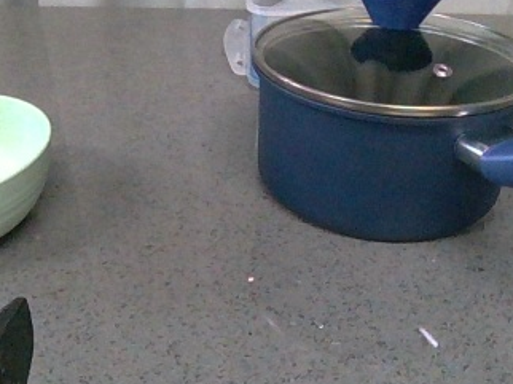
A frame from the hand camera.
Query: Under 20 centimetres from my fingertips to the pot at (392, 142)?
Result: No
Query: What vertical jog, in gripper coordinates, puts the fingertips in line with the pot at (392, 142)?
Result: Down 8.2 centimetres
